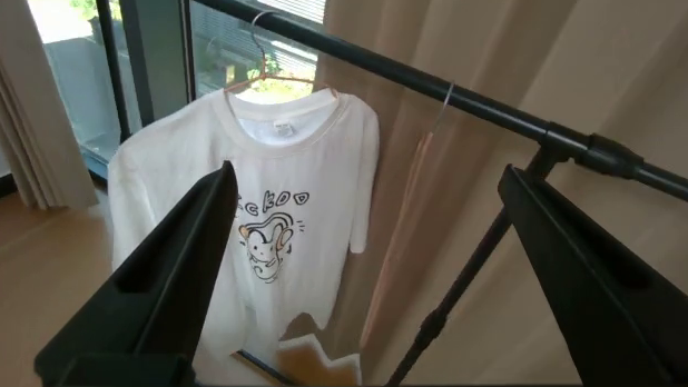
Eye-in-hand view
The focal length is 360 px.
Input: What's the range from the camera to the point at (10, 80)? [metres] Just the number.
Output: 1.164
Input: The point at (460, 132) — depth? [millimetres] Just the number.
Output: 686
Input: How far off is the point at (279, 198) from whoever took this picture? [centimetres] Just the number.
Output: 70.8
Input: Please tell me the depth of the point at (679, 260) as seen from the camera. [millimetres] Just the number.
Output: 606
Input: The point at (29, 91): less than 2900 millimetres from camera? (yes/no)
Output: Yes.
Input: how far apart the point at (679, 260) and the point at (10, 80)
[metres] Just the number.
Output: 1.830
